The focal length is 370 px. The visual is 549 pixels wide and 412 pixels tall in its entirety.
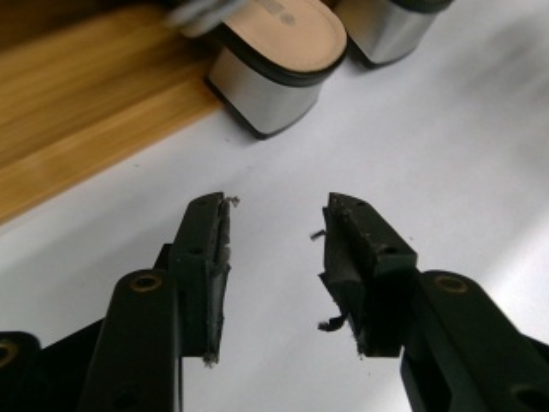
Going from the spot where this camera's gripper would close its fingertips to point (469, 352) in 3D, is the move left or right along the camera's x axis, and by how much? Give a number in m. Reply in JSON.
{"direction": "right", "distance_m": 0.028}

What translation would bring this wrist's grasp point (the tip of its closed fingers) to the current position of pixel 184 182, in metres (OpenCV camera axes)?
(-0.049, -0.020, 0.082)

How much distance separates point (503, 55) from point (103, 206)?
326 millimetres

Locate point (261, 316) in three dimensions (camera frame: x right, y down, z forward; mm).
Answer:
(-7, 56, 188)

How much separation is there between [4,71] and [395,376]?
0.257m

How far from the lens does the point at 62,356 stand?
6.2 centimetres

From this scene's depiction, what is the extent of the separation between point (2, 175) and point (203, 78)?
0.368 ft

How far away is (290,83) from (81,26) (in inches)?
4.99

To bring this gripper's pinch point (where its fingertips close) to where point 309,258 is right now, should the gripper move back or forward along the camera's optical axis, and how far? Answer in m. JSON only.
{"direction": "forward", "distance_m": 0.092}

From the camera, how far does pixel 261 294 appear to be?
191 mm

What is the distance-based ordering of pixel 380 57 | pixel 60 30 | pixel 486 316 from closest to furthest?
1. pixel 486 316
2. pixel 60 30
3. pixel 380 57

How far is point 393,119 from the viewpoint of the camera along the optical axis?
0.255 meters

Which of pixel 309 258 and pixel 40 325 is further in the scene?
pixel 309 258

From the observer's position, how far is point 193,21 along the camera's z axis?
6.24 inches

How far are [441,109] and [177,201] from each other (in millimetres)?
199

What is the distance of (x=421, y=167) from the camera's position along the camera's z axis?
250mm

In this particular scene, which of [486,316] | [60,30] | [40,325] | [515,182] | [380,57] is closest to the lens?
[486,316]

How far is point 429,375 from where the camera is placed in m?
0.072

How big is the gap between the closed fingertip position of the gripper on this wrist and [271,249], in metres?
0.088

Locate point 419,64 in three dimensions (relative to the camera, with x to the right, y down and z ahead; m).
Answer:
(0.105, -0.104, 0.280)

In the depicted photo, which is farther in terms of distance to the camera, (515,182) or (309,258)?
(515,182)

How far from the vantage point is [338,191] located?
22.5cm

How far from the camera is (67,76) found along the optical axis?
18.8 centimetres

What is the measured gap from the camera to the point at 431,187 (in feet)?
0.814

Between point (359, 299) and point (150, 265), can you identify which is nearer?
point (359, 299)

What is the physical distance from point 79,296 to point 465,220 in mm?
231

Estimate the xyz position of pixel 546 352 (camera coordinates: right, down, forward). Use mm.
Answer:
(46, 25, 66)
